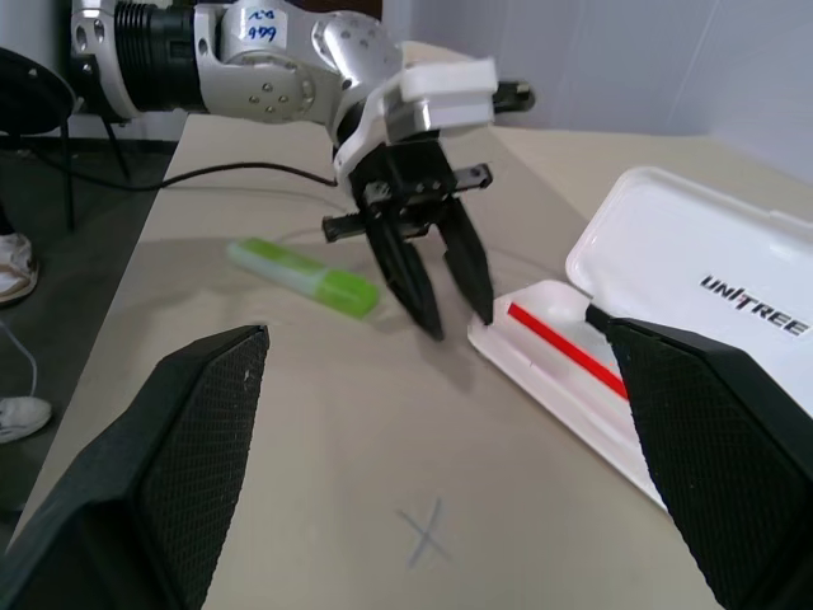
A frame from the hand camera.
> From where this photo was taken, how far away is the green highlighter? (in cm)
roughly 31.6cm
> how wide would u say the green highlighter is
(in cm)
roughly 2.3cm
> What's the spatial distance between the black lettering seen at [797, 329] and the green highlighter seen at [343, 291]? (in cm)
roughly 24.6cm
